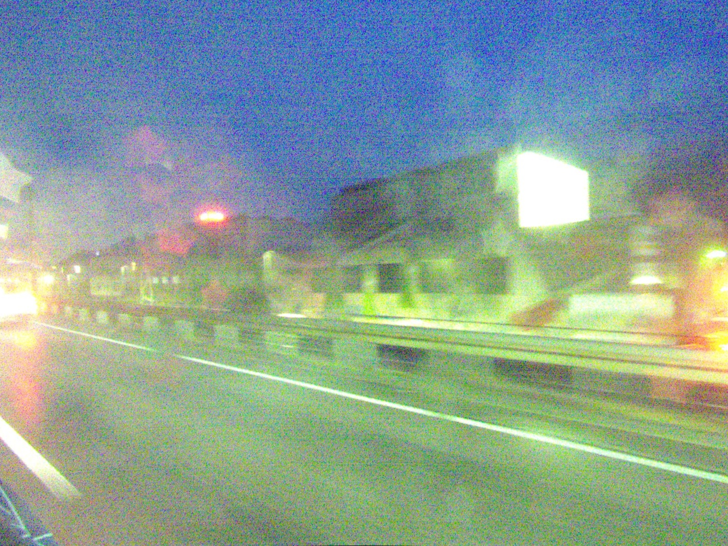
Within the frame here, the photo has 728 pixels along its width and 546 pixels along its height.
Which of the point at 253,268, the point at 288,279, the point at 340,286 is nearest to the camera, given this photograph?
the point at 340,286

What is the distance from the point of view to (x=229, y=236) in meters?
61.8

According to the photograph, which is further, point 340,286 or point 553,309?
point 340,286

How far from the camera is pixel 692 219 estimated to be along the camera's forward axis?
6533 cm

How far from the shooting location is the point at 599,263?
26943 mm

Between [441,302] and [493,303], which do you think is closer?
[493,303]

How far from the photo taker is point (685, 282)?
109 feet

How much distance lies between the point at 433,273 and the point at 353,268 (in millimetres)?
9845

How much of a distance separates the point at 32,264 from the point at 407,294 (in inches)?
1313

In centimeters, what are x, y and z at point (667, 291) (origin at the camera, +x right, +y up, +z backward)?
(2016, -122, -3004)

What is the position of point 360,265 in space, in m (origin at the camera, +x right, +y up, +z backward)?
(-0.32, 0.64, -42.35)

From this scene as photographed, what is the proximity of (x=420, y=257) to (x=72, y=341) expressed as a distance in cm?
2854

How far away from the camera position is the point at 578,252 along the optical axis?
27.8 meters

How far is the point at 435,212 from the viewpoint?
3579 centimetres

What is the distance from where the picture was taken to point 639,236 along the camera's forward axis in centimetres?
2617

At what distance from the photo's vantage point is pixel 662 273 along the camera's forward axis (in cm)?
2936

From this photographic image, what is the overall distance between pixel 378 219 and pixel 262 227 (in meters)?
24.8

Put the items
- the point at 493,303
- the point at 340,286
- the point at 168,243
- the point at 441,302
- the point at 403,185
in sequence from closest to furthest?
the point at 493,303 → the point at 441,302 → the point at 403,185 → the point at 340,286 → the point at 168,243

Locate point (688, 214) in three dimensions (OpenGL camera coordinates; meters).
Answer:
(47.08, 8.27, -65.69)

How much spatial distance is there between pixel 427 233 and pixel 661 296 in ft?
54.0

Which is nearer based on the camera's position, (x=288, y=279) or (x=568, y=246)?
(x=568, y=246)

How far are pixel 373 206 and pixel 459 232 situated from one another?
32.4ft

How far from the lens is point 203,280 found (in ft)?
223
